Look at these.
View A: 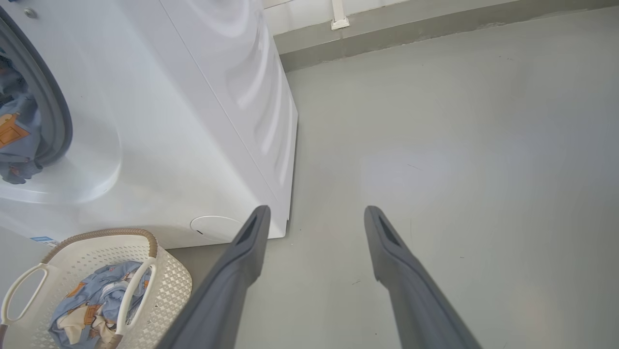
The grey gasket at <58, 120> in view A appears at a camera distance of 26.8 cm.
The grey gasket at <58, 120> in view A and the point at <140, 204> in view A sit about 15.4 cm from each other.
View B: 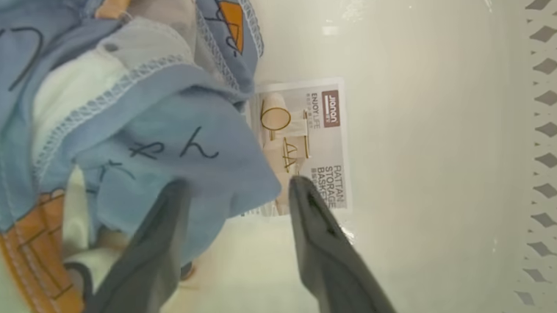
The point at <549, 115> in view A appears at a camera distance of 48.3 cm.
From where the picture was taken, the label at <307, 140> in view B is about 14.6 cm away.
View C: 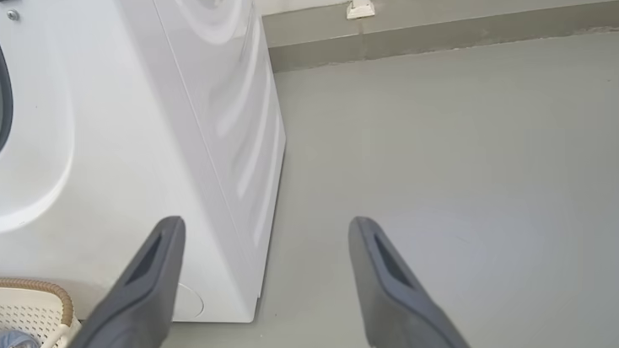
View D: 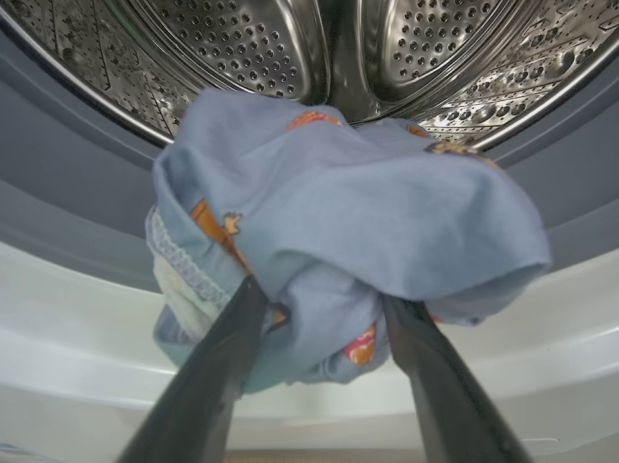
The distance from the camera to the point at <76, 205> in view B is 9.8 cm.
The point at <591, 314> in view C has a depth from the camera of 49.2 cm.
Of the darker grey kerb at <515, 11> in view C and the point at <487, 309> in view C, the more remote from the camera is the darker grey kerb at <515, 11> in view C.
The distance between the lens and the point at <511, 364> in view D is 15.0 cm.
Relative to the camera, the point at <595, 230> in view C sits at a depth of 57.5 cm.
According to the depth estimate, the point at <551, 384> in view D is 14.4 cm from the camera.
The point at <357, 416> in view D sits 16.8 cm from the camera.
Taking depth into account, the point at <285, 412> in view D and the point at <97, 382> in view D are 8.9 cm apart.
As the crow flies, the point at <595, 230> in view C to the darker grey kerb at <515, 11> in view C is 56.4 cm.
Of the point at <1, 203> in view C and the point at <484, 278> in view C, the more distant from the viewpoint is the point at <484, 278> in view C.
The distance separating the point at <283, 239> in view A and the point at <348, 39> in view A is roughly 72.2 cm.
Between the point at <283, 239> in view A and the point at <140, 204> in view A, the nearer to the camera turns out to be the point at <140, 204> in view A.
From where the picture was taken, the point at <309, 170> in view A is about 57.0 cm away.
